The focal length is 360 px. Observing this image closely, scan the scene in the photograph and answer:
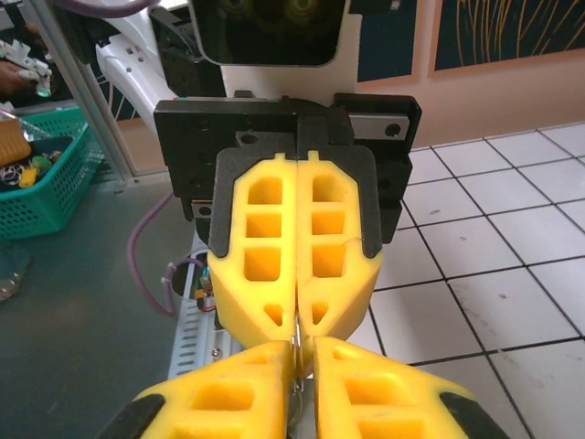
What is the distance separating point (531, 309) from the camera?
0.39m

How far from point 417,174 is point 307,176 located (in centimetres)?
54.4

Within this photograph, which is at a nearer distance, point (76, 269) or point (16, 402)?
point (16, 402)

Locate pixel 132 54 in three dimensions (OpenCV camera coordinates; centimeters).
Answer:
(-16.8, -17.8, 37.8)

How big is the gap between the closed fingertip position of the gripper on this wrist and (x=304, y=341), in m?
0.004

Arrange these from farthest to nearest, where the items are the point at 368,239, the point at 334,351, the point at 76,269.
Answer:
the point at 76,269, the point at 368,239, the point at 334,351

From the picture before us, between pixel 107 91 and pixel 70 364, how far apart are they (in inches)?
18.02

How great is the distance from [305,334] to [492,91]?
0.76 m

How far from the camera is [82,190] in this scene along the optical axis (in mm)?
680

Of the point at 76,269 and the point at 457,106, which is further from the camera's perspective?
the point at 457,106

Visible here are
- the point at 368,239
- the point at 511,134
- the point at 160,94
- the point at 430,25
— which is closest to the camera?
the point at 368,239

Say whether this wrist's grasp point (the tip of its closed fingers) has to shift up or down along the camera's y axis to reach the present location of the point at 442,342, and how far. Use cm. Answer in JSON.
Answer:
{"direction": "down", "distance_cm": 9.2}

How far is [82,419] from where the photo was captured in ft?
1.21

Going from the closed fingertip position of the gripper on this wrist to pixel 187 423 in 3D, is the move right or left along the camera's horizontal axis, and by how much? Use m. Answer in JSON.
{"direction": "left", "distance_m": 0.019}

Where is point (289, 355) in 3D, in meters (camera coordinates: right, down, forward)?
(-0.001, 0.030, 0.083)

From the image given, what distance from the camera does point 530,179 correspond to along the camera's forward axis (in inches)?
22.13

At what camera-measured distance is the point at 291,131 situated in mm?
132

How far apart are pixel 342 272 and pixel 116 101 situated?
67.5cm

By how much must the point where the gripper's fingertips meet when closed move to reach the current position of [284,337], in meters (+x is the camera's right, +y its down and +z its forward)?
(-0.004, -0.005, 0.000)

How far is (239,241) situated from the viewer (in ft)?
0.34

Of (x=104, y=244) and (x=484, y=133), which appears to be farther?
(x=484, y=133)

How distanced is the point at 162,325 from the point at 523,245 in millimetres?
471

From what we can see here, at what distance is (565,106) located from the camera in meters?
0.72

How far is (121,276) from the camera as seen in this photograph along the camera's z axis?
51.8cm

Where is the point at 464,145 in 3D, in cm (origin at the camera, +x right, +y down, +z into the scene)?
(31.7, -14.2, 65.9)

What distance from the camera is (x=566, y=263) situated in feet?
1.43

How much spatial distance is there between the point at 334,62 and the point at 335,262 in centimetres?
7.7
